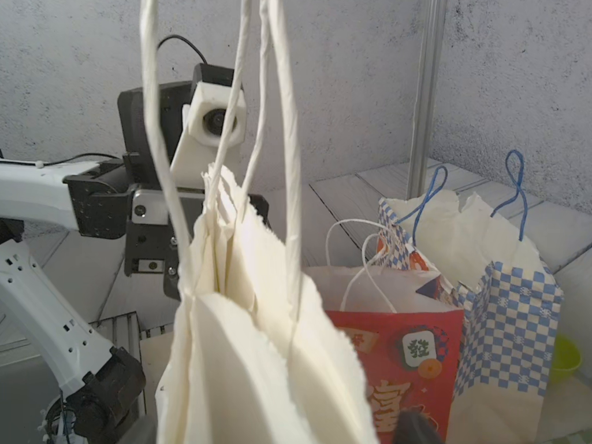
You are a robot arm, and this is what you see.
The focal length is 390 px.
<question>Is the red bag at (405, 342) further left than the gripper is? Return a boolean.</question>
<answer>false</answer>
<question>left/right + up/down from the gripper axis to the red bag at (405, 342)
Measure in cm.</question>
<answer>right 13.1 centimetres, down 22.8 centimetres</answer>
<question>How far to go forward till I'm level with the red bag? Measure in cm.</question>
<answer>about 25.0 centimetres</answer>
